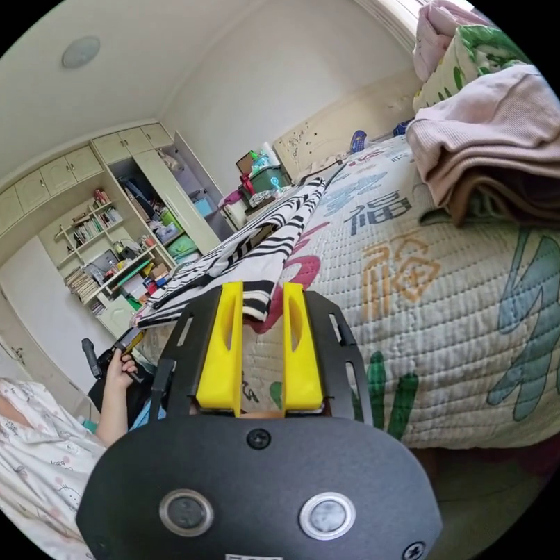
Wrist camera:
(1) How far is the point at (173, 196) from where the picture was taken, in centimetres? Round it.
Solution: 428
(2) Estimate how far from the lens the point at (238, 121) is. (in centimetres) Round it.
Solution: 378
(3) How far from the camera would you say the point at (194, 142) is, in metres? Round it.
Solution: 4.29
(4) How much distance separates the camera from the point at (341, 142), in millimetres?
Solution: 3370
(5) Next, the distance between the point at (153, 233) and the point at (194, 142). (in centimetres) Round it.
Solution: 282
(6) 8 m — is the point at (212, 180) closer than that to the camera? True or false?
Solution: true
